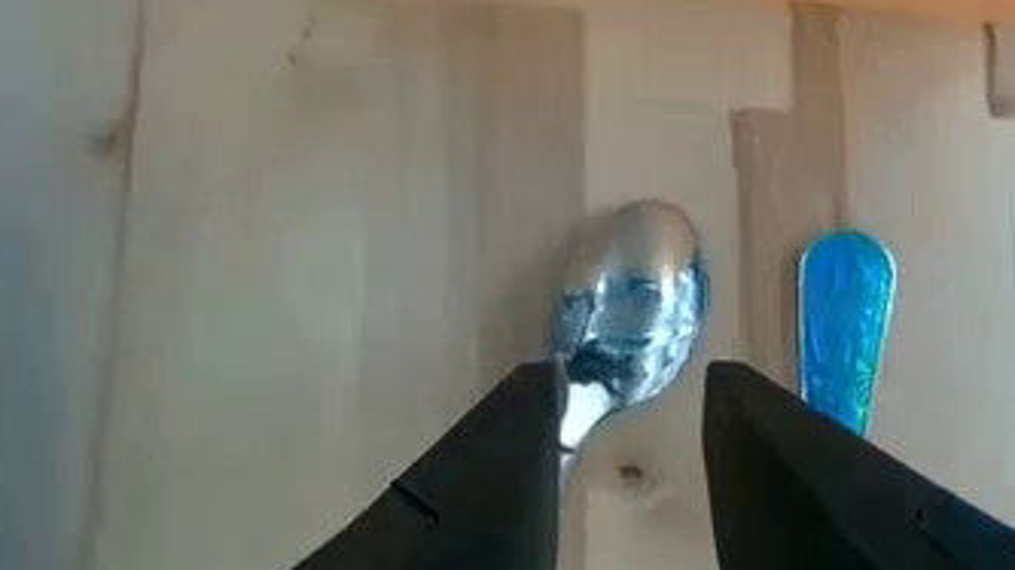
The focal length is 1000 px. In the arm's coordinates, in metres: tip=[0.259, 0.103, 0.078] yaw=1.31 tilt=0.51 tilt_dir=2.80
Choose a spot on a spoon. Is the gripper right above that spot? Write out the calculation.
Spoon: at (629, 318)
Spot straight below the gripper: (595, 406)
Offset right in the picture: about 0.006 m
Offset up in the picture: about 0.017 m
Picture right, in the arm's axes = (cos(yaw), sin(yaw)) = (cos(1.31), sin(1.31)) = (0.258, 0.966)
Picture up, in the arm's axes = (-sin(yaw), cos(yaw)) = (-0.966, 0.258)
Move = offset right * picture right + offset up * picture up = 0.006 * (0.258, 0.966) + 0.017 * (-0.966, 0.258) = (-0.015, 0.010) m
Target = tip + move = (0.259, 0.103) + (-0.015, 0.010) = (0.244, 0.113) m
Length of the move = sqrt((-0.015)^2 + 0.010^2) = 0.018 m
Lined up (within 0.02 m)? 0.018 < 0.02, so yes
